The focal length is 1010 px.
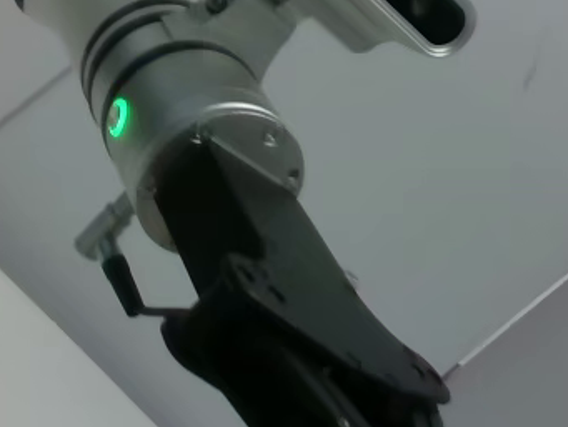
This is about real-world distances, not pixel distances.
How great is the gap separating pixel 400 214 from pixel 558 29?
0.213m

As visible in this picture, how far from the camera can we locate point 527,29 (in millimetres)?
868

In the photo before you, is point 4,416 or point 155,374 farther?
point 155,374

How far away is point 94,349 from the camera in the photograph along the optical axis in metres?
0.885

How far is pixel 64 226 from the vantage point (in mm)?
842

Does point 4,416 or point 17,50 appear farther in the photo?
point 17,50

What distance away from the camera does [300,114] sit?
85.0 centimetres

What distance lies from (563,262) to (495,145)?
0.480 feet

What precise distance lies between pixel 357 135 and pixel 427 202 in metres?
0.096

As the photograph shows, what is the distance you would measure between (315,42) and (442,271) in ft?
0.828

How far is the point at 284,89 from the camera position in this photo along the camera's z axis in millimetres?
839

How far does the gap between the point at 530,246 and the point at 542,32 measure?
0.665ft

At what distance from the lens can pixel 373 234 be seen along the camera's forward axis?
906mm

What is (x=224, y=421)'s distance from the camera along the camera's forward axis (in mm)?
941

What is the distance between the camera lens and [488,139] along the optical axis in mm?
898

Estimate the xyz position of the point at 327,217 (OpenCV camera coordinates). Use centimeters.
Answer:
(3.8, 0.4, 89.0)

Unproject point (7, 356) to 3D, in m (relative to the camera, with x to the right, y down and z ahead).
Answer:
(-0.184, 0.095, 0.681)

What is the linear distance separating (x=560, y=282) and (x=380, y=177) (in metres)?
0.222

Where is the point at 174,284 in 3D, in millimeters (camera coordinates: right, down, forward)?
(-97, 62, 892)

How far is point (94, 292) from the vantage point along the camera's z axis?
868 millimetres
